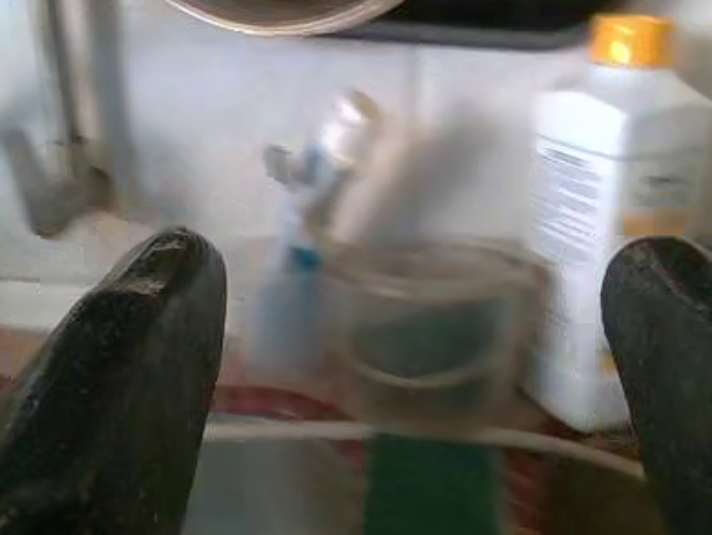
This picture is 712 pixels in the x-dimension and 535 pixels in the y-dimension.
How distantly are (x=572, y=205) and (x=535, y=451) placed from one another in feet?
0.458

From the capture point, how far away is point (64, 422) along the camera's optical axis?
0.063 meters

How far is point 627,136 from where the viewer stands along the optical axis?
357 millimetres

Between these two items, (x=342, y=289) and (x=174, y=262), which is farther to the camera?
(x=342, y=289)

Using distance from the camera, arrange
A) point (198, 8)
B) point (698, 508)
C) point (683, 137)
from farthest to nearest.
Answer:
point (198, 8)
point (683, 137)
point (698, 508)

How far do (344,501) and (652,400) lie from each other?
344 mm

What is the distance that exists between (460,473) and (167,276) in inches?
11.48

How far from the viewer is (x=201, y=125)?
47.4cm

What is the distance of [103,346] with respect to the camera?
71 mm

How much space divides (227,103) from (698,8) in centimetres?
29.4

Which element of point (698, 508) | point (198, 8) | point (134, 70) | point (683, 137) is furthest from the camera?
point (134, 70)

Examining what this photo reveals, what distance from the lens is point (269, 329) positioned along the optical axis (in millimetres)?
455

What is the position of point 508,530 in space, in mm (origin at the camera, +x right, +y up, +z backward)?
(66, -114, -324)

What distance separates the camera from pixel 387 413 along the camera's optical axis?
39.6 centimetres

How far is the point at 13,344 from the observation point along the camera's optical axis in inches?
20.52

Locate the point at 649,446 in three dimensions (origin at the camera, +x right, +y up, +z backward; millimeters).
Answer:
(36, -22, -90)

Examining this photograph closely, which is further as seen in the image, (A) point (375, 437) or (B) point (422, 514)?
(A) point (375, 437)

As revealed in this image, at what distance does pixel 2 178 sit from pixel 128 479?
1.613ft

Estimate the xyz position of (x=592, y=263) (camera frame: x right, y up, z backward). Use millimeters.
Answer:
(126, 2, -390)

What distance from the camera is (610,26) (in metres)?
0.373

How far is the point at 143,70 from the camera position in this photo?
0.463m

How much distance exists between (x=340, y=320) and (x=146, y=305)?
337 mm
